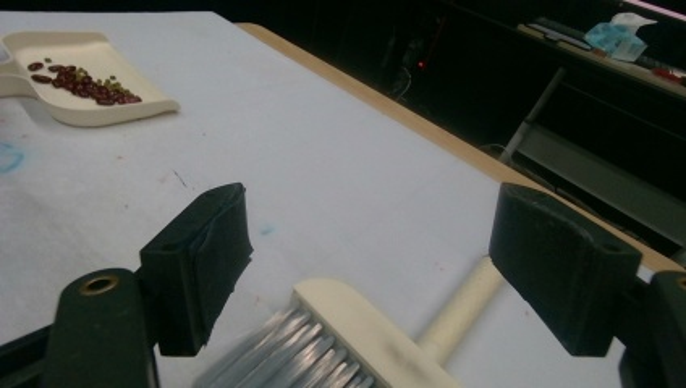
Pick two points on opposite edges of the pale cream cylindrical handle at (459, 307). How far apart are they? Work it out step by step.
Physical size ≈ 2.0 cm
Opposite edges: (450, 300), (476, 319)
Size in pixels = √((476 − 450)² + (319 − 300)²) = 32 px
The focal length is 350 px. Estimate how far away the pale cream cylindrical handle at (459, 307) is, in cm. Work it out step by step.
Distance from the camera = focal length × physical size ÷ size in pixels = 350 × 2.0 ÷ 32 = 21.9 cm
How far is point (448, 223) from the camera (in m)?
0.328
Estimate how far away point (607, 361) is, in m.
0.254
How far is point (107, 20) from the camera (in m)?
0.489
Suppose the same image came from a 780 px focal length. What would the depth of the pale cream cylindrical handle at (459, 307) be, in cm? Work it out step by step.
Distance from the camera = focal length × physical size ÷ size in pixels = 780 × 2.0 ÷ 32 = 48.8 cm
